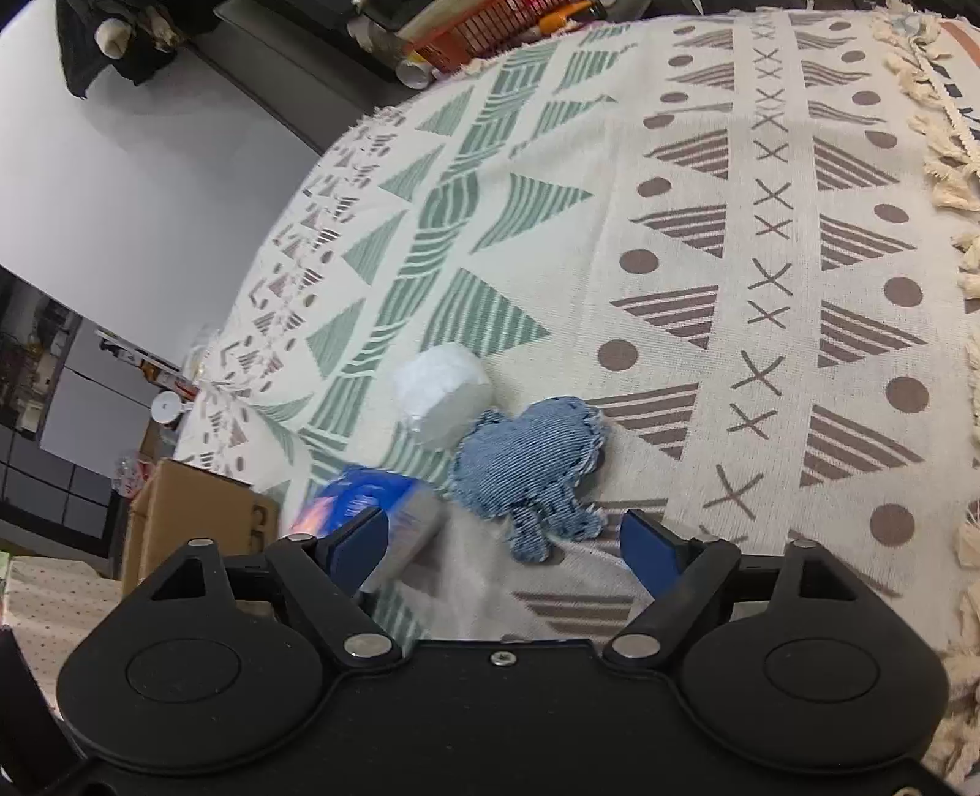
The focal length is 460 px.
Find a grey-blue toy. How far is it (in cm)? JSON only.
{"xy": [522, 468], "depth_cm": 16.7}
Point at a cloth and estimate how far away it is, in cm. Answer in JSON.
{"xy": [682, 225], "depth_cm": 18.8}
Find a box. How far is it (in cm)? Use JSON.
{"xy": [182, 504], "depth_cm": 23.7}
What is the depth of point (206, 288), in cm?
121.1
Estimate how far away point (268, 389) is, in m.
0.376
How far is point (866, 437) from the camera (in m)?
0.119
